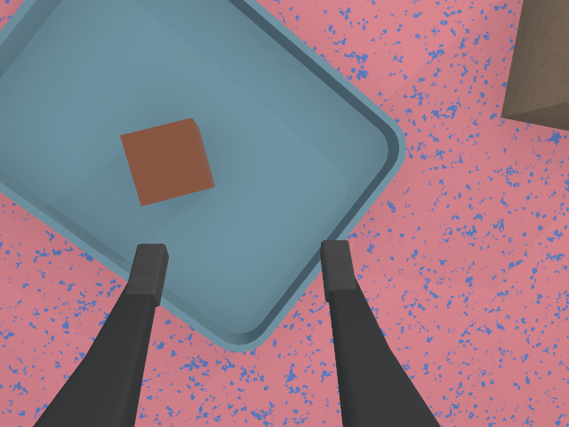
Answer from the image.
**How much more must the gripper move forward for its fingers to be level with the tray near <254, 132>?**
9.6 cm

**How much more must the gripper move forward for its fingers to be level with the block near <167, 161>?**
5.8 cm

**How much more must the gripper move forward for its fingers to be level with point <260, 245>?**
5.4 cm

**How much more must the gripper move forward for its fingers to be level with point <255, 275>?**
4.3 cm

